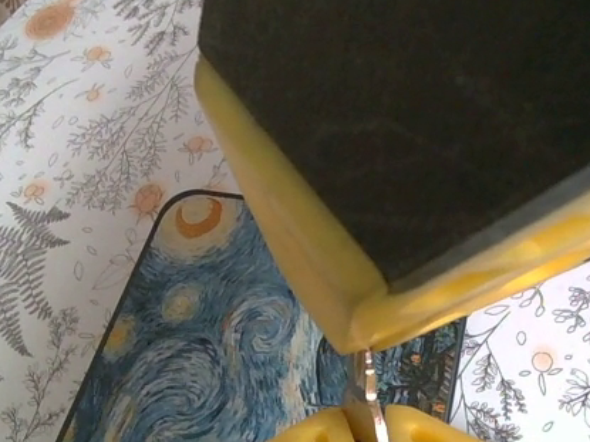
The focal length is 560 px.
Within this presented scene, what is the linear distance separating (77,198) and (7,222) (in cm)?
4.6

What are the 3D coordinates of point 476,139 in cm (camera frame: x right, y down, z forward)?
(1.1, -0.5, 3.3)

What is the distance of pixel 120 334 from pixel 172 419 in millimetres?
40

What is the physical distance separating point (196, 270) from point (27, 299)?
159mm

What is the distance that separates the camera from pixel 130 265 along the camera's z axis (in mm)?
319

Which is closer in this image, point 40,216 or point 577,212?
point 577,212

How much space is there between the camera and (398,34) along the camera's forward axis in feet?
0.124

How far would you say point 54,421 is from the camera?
28.3 cm

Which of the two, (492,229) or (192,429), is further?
(192,429)

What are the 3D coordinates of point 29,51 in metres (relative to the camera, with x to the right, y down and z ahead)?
(-0.199, -0.127, 0.444)

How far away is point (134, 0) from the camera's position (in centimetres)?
44.6

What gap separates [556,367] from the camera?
232 mm

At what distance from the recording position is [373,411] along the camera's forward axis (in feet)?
0.249

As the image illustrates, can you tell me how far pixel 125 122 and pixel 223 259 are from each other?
0.199 meters

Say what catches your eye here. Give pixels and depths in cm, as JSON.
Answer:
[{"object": "thin silver key", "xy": [366, 411], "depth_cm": 7.7}, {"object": "blue swirl-painted rectangular mat", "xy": [182, 365], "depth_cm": 19.7}]

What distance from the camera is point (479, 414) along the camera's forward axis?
0.758ft

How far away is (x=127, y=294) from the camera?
0.218m

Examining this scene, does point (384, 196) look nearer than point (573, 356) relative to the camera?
Yes
